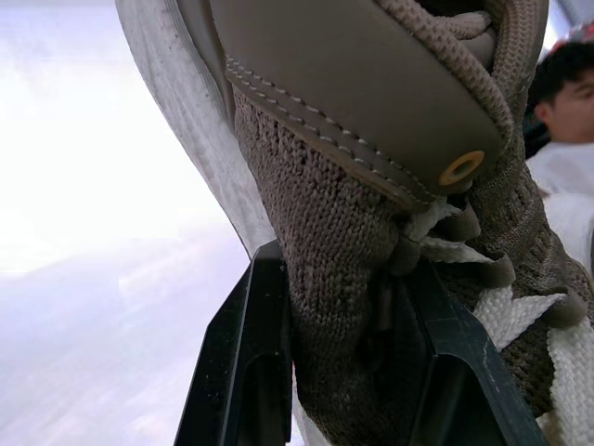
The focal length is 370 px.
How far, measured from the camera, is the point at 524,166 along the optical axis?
0.294 feet

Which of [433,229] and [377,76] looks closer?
[377,76]

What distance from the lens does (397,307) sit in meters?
0.072

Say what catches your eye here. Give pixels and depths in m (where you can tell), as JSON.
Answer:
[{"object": "laces", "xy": [435, 217]}, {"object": "person", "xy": [567, 92], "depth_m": 0.837}]

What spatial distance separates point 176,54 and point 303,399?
99 millimetres

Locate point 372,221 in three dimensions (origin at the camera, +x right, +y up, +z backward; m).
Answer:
(0.012, 0.000, -0.061)

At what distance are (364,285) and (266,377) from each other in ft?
0.075

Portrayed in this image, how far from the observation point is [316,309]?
0.219 feet

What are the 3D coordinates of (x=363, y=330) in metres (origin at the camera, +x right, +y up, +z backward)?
(0.012, -0.021, -0.070)

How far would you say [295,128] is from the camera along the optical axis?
61mm

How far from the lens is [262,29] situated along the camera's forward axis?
6.0 cm

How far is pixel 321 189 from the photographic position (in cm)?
6.1

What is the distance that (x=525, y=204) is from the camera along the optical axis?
0.085 meters

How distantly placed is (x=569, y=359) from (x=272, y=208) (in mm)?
70

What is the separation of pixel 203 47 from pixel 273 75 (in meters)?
0.048

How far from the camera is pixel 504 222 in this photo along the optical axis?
8.3 centimetres
